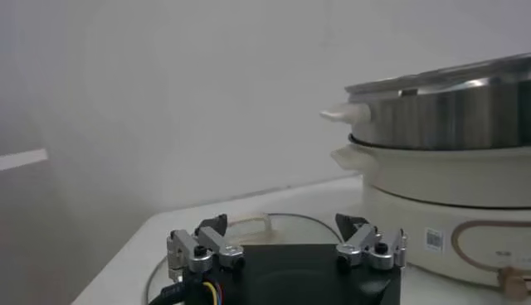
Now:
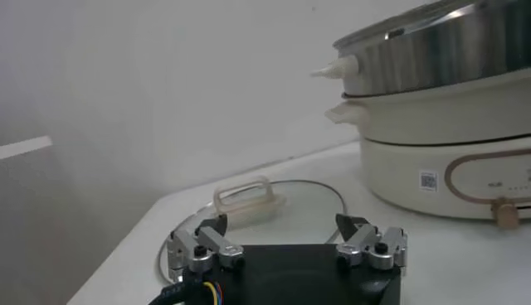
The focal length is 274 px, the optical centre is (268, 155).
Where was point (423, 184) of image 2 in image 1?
[429, 242]
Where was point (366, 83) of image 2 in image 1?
[376, 132]
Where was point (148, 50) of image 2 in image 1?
[157, 69]
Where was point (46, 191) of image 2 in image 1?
[35, 202]
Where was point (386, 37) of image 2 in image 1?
[399, 94]
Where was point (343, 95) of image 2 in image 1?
[350, 138]
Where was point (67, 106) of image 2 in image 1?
[68, 117]
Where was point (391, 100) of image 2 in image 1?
[400, 155]
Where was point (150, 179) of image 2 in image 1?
[144, 197]
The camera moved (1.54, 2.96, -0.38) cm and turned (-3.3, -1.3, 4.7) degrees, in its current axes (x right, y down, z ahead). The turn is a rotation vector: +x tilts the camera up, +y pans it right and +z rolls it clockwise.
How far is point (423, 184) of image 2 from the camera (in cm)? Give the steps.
In image 1: (429, 242)
Lens distortion: small
With the camera's turn undone = (429, 242) rotated by (3.3, 1.3, -4.7) degrees = (441, 212)
Parallax in y = 212 − 184 = 28 px
Pixels from centre = 212 − 155 = 57 px
Depth = (focal length × move down − pixels from centre × move ahead) ÷ parallax = (274 × 2.96 − 57 × (-0.38)) ÷ 28 = (811.04 − (-21.66)) ÷ 28 = 832.7 ÷ 28 = 29.7 cm
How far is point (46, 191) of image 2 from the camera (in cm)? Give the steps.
In image 1: (35, 202)
Lens distortion: small
With the camera's turn undone = (35, 202) rotated by (3.3, 1.3, -4.7) degrees = (52, 203)
Parallax in y = 203 − 191 = 12 px
Pixels from centre = 203 − 155 = 48 px
Depth = (focal length × move down − pixels from centre × move ahead) ÷ parallax = (274 × 2.96 − 48 × (-0.38)) ÷ 12 = (811.04 − (-18.24)) ÷ 12 = 829.28 ÷ 12 = 69.1 cm
